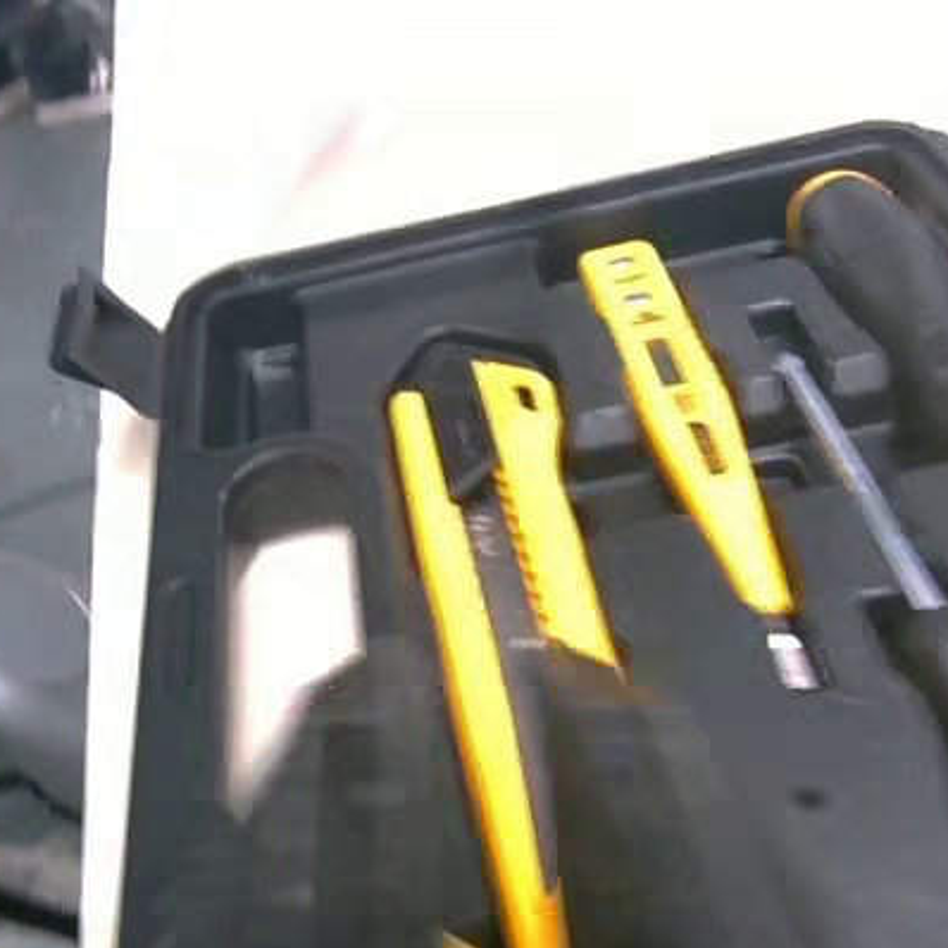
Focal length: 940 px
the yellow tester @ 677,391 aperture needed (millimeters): 17
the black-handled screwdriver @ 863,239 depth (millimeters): 204
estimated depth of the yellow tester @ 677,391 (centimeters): 19.5
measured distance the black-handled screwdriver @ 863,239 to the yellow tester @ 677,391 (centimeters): 5.8
